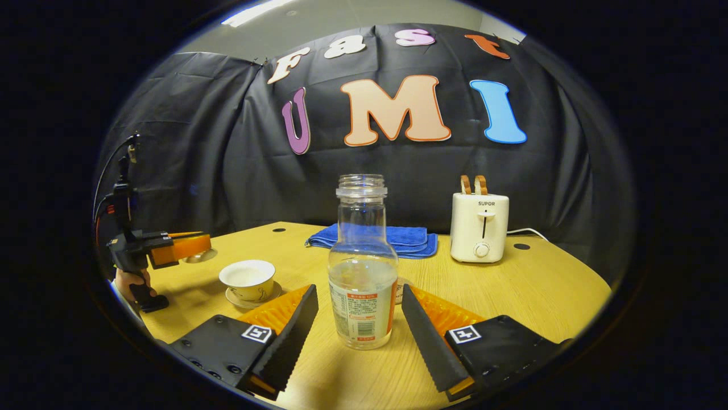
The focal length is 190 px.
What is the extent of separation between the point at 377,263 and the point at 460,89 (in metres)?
0.69

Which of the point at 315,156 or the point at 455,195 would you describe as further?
the point at 315,156

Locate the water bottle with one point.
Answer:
[362, 267]

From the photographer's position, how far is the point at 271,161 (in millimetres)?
798

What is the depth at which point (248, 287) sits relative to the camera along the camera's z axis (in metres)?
0.18

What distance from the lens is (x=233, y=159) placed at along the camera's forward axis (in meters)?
0.85

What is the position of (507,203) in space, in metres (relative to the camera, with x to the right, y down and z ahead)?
(0.290, -0.016, 0.288)

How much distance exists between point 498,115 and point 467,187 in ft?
1.18

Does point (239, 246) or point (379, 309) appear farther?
point (239, 246)

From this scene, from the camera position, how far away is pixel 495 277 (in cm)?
26.4

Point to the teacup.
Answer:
(247,279)

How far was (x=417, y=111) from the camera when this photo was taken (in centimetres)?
51.6

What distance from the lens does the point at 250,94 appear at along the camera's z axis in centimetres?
77.7

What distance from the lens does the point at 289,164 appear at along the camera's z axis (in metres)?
0.76

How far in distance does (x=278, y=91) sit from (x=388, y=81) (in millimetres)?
635

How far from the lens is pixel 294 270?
1.131 feet

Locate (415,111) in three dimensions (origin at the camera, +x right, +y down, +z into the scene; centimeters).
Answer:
(17.3, -37.7, 51.9)

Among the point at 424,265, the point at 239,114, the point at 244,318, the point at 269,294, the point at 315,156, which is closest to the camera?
the point at 244,318

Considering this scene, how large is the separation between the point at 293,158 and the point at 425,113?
583mm

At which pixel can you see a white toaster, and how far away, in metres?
(479, 226), 0.317 metres
